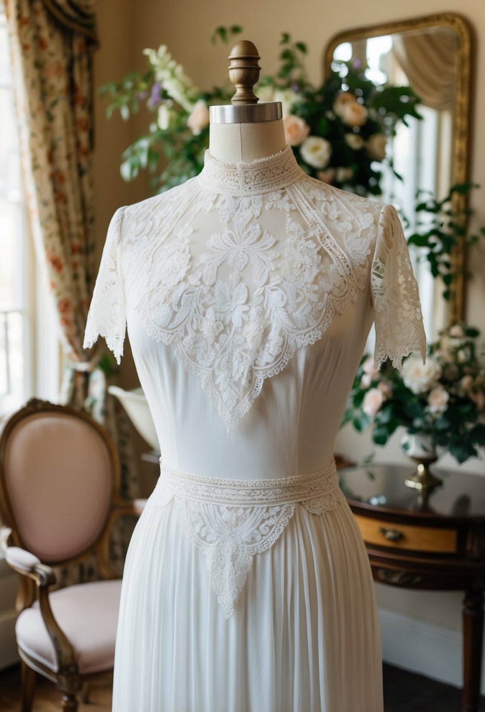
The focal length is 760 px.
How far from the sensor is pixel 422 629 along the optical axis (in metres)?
2.96

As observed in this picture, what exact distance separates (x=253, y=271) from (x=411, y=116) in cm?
167

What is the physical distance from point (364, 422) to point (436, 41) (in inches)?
53.2

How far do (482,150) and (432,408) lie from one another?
94 cm

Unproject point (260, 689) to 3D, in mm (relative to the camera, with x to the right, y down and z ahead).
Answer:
(30, 552, 1259)

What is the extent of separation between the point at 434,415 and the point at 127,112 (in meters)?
1.59

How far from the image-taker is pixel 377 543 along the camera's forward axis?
2.36 metres

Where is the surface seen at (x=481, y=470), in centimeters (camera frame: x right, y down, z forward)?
(87, 42, 277)

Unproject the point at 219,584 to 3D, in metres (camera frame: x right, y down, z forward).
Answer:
(-0.04, 0.38, 1.26)

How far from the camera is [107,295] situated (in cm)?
148

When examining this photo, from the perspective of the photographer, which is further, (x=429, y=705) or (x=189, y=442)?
(x=429, y=705)

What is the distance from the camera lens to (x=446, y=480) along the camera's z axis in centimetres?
261

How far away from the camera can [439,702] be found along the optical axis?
2758mm

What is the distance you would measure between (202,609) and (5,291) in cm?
213

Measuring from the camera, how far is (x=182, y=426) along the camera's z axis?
4.31ft

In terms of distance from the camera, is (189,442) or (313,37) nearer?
(189,442)

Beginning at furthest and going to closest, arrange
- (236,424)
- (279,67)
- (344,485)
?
(279,67) → (344,485) → (236,424)

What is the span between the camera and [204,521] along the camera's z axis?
50.5 inches

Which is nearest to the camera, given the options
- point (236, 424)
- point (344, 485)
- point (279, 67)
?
point (236, 424)

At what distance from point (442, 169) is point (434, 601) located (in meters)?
1.63

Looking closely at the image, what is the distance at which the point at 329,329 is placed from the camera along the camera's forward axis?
1251mm

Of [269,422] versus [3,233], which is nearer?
[269,422]

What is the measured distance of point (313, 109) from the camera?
2.59 m
